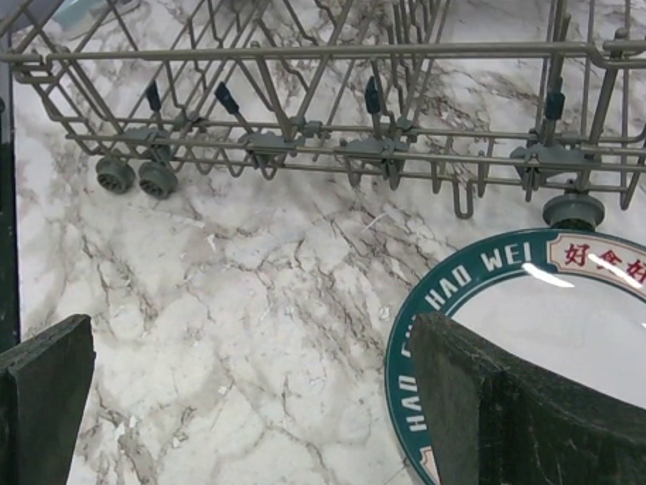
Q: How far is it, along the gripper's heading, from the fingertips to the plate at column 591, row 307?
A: ~11.2 centimetres
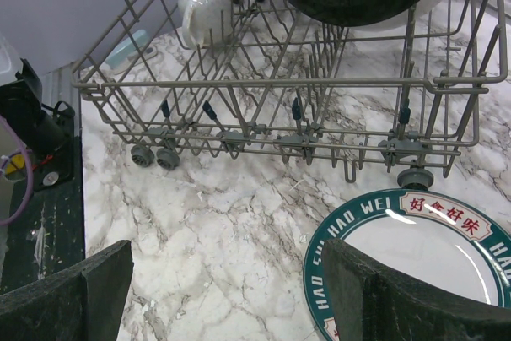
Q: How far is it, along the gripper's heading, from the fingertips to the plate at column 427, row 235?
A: ~11.2 centimetres
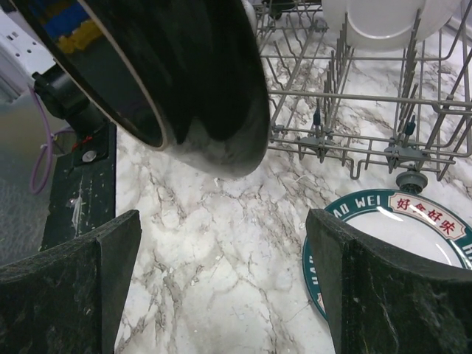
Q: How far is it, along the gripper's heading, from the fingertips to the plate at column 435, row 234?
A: ~8.3 centimetres
